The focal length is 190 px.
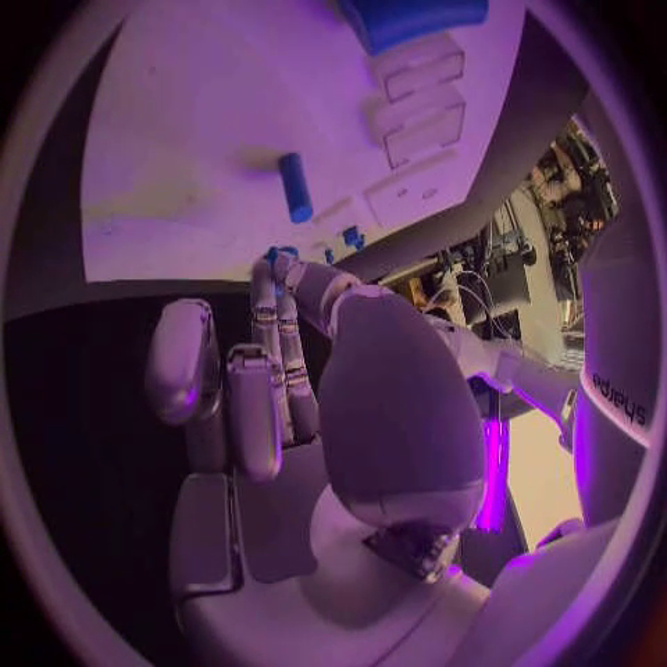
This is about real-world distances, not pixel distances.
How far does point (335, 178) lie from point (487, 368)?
48.2cm

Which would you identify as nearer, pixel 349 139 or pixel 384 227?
pixel 349 139

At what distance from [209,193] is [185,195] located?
19 millimetres

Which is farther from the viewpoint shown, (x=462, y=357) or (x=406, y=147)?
(x=462, y=357)

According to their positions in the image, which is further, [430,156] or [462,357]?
[462,357]

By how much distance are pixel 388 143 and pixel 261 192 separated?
106 millimetres

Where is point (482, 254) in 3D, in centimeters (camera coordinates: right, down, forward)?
(61.8, -24.8, 57.4)

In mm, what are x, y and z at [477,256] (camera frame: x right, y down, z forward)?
(621, -254, 610)

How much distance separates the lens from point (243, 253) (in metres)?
0.220

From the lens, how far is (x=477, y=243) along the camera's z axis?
58.8 cm

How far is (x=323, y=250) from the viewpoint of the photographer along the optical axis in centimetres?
30.0

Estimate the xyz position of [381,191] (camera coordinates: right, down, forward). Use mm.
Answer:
(61, -129, 186)

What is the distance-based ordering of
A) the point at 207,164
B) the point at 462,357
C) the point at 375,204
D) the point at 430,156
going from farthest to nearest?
1. the point at 462,357
2. the point at 375,204
3. the point at 430,156
4. the point at 207,164

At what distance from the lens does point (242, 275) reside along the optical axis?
0.277m

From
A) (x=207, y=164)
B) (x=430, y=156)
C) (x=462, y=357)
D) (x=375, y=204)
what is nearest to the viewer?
(x=207, y=164)

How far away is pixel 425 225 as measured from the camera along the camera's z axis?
0.340 meters

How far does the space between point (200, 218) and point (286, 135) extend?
0.096 m

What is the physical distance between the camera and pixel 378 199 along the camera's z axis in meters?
0.201

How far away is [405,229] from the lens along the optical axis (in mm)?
332

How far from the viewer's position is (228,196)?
125mm

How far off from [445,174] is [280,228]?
0.211m

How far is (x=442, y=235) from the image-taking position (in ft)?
1.414

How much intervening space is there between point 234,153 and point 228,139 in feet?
0.036
